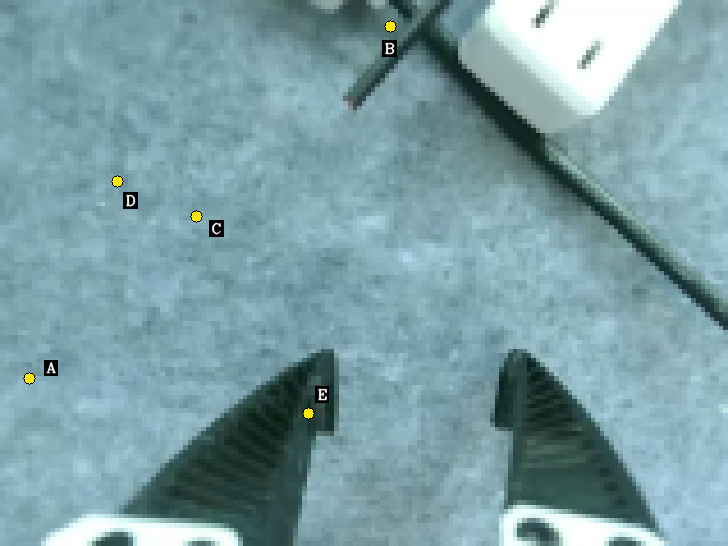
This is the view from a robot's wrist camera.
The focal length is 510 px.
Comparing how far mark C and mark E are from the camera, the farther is mark C.
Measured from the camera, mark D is 145 millimeters away.
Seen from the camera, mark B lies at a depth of 144 millimeters.
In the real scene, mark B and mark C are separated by 77 millimeters, point to point.
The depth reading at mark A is 148 millimeters.
